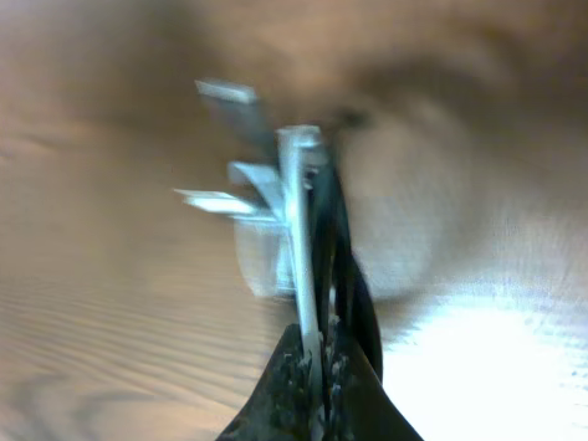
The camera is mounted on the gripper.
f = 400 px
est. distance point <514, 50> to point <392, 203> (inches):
3.0
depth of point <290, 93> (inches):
8.1
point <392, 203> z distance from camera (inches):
7.2
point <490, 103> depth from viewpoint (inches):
6.2
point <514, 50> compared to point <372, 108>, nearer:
point <514, 50>
